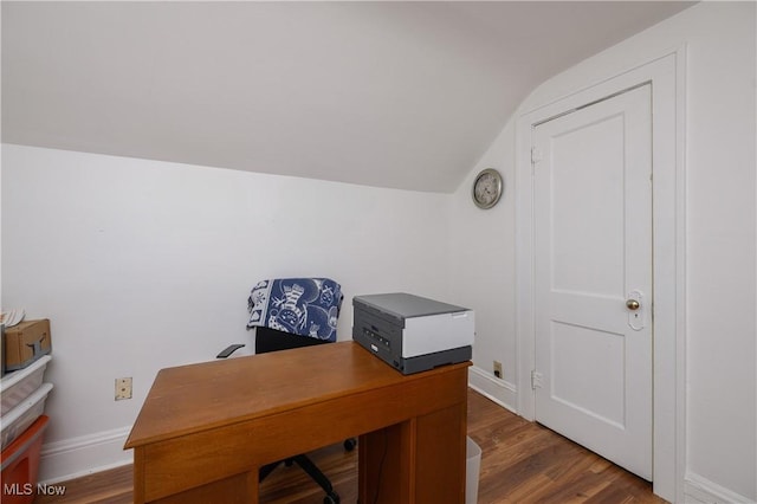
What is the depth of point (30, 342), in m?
1.350
